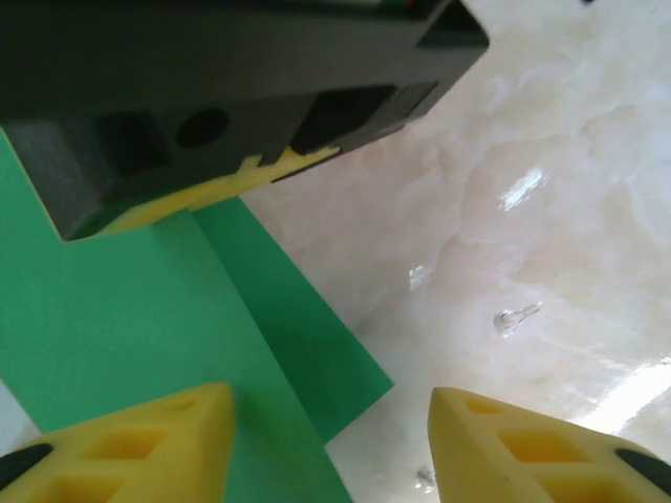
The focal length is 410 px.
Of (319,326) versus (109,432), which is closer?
(109,432)

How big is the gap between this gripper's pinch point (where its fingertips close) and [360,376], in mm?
36

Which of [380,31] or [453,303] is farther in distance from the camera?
[453,303]

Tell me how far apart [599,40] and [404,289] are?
10.5 cm

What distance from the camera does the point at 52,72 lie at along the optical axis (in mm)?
32

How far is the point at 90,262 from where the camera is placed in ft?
0.353

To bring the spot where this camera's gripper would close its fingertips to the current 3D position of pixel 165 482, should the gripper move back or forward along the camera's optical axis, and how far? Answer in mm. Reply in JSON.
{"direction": "back", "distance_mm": 35}

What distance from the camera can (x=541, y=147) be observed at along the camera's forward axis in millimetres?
132

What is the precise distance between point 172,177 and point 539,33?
13.7 centimetres

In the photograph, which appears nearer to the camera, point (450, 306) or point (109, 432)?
point (109, 432)

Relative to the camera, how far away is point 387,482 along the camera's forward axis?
124mm

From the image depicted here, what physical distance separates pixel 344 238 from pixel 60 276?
8.2 cm

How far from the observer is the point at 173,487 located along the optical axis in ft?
0.201

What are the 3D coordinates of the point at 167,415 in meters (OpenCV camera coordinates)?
(-0.029, 0.029, 0.074)

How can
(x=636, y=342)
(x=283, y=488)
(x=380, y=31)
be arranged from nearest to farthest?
(x=380, y=31), (x=283, y=488), (x=636, y=342)

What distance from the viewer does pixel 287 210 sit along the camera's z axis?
0.137 metres

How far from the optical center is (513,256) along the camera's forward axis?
0.129 metres

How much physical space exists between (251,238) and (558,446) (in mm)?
101

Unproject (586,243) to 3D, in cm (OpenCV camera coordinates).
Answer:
(8.0, -0.4, 12.7)

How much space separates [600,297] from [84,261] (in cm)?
14.9

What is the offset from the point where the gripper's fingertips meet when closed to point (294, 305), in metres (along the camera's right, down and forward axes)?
(-0.012, -0.018, 0.039)

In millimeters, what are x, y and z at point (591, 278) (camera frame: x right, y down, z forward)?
(81, 7, 126)

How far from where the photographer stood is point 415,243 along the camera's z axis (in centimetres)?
13.2

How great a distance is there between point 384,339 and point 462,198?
0.051 meters

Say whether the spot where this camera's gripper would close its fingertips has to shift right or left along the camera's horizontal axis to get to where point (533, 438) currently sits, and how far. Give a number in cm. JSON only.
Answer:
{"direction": "right", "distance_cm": 3.5}

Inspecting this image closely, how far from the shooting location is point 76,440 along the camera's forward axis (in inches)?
2.58

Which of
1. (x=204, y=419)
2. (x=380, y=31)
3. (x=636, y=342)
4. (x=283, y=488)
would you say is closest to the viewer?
(x=380, y=31)
